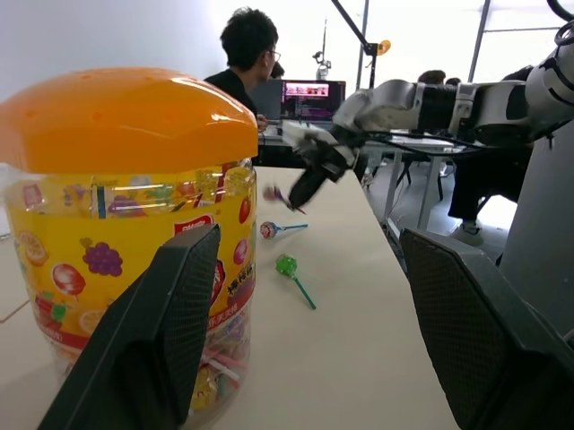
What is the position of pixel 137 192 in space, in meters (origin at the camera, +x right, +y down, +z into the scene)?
(-0.062, -0.011, 0.148)

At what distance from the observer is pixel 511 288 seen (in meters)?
0.066

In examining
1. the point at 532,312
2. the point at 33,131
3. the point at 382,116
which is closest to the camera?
the point at 532,312

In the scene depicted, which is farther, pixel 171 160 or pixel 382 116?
pixel 382 116

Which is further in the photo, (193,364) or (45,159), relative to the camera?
(45,159)

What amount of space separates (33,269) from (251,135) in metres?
0.119

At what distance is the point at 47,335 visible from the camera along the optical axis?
0.173 meters

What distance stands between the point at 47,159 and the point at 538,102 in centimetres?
41.8

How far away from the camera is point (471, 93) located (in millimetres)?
404

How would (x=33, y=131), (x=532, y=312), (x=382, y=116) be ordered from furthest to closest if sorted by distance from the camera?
(x=382, y=116), (x=33, y=131), (x=532, y=312)

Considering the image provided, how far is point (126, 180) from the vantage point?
0.146m

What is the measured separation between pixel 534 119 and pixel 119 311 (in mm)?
437

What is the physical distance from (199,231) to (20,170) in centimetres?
10.3

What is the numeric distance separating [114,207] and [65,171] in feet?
0.074

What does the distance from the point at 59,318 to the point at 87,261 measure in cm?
3.8

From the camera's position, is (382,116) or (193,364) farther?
(382,116)

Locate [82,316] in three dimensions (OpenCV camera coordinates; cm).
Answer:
(-9.2, 4.5, 16.0)

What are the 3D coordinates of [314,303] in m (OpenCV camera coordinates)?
(0.031, 0.096, 0.398)

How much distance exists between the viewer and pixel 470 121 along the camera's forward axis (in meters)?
0.409

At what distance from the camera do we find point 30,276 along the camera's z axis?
161 millimetres

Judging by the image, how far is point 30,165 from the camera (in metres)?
0.138

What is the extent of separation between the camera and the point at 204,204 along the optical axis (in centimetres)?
16.4

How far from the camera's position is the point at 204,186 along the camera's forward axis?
165 mm
